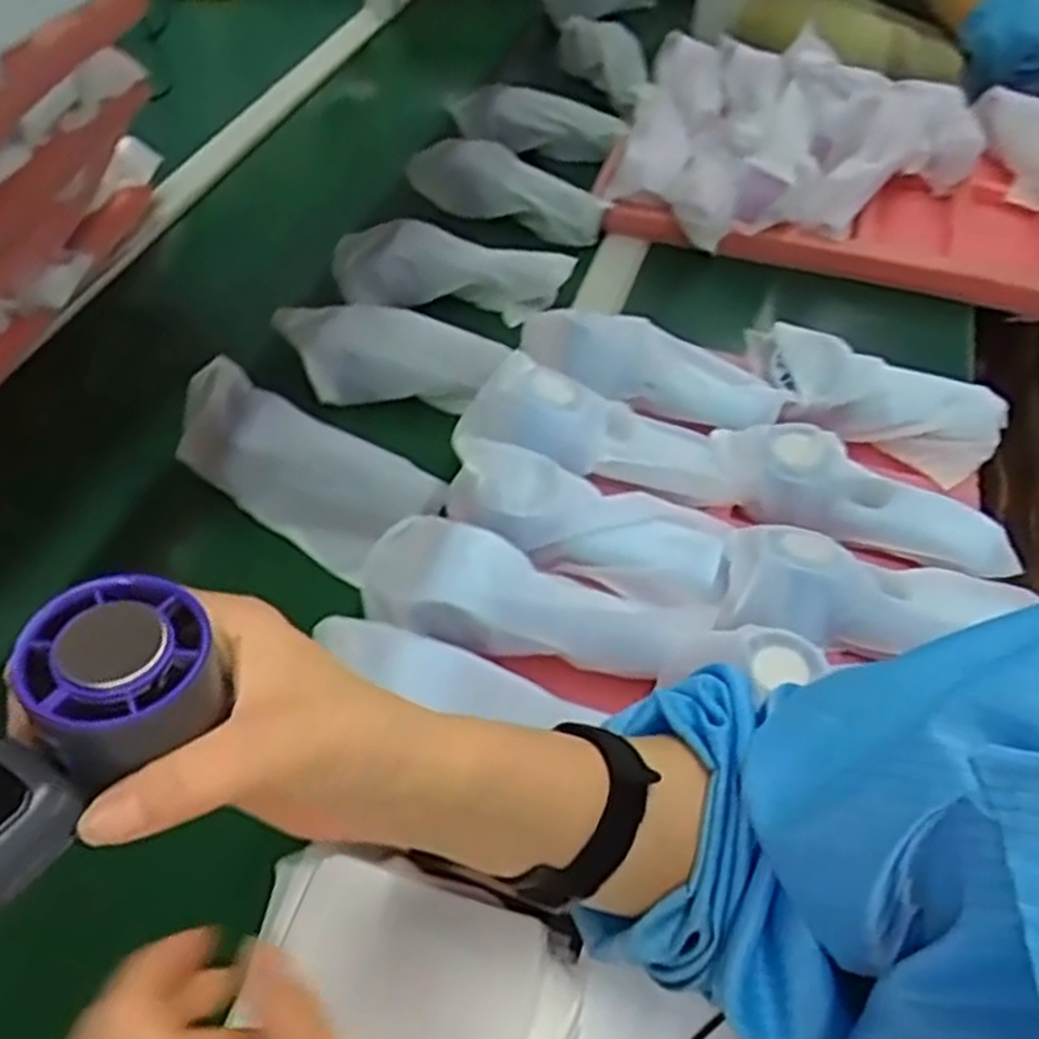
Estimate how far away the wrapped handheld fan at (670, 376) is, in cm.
62.4
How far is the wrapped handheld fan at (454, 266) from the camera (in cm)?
76.5
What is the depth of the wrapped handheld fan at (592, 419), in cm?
58.7
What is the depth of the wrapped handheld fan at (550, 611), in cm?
50.5
